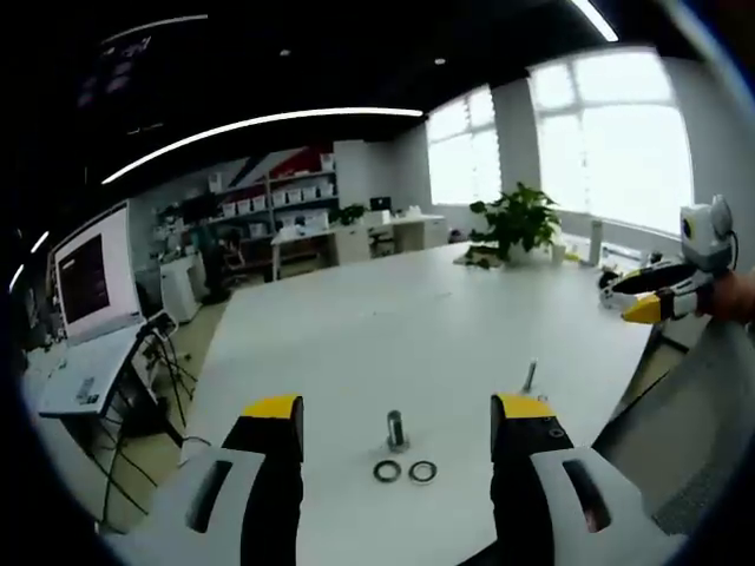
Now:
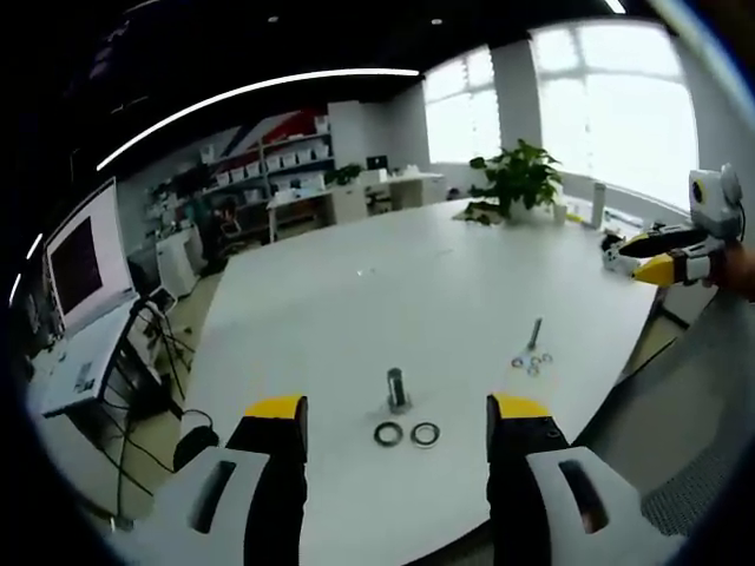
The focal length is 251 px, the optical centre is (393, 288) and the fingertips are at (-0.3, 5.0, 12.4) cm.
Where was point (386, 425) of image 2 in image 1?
[385, 463]
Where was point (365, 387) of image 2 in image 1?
[365, 426]
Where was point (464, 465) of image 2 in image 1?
[460, 498]
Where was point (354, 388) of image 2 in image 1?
[355, 427]
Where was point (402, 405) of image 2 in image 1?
[401, 444]
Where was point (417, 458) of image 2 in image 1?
[414, 494]
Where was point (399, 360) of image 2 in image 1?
[398, 402]
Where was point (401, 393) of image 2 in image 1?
[400, 434]
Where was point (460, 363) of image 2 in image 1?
[457, 405]
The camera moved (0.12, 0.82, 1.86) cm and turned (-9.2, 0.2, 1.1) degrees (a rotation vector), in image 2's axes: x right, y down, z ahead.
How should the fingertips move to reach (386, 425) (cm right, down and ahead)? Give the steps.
Same point in image 1: (385, 463)
Lens distortion: too large to triangulate
Estimated depth ≈ 27.9 cm
Right of the camera ≈ -1.0 cm
Down from the camera ≈ 17.1 cm
Offset = (right, down, depth) - fingertips = (-1.0, 17.1, 27.9) - (-0.3, 5.0, 12.4) = (-0.7, 12.1, 15.5) cm
If I closed now, would that point be between the fingertips? no
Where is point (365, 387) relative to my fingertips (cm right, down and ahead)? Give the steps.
Same point in image 1: (365, 426)
Lens distortion: too large to triangulate
Estimated depth ≈ 33.7 cm
Right of the camera ≈ -4.1 cm
Down from the camera ≈ 14.2 cm
Offset = (right, down, depth) - fingertips = (-4.1, 14.2, 33.7) - (-0.3, 5.0, 12.4) = (-3.8, 9.2, 21.3) cm
If I closed now, would that point be between the fingertips? no
